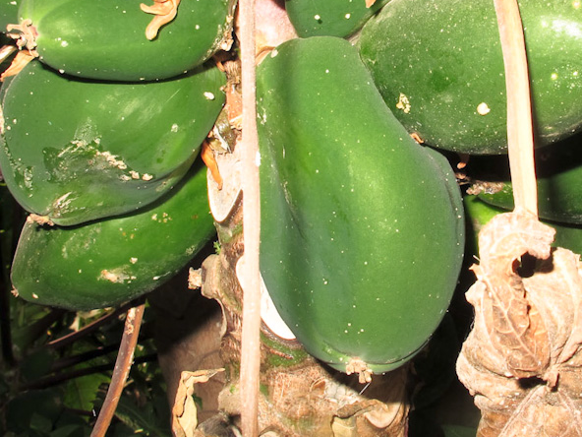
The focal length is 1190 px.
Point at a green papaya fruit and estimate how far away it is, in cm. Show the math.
Pixel: (352, 211)
Edges: (305, 39), (393, 367)
Size in the image = sqrt((393 - 305)^2 + (367 - 39)^2) = 340 px
Physical size ≈ 20.3 cm
Depth = focal length * physical size / size in the image = 1190 * 20.3 / 340 = 71.0 cm
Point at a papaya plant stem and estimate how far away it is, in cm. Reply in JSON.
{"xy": [507, 36], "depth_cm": 59.2}
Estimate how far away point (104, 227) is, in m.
0.84
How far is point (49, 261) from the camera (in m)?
0.85
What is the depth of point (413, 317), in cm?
71.0
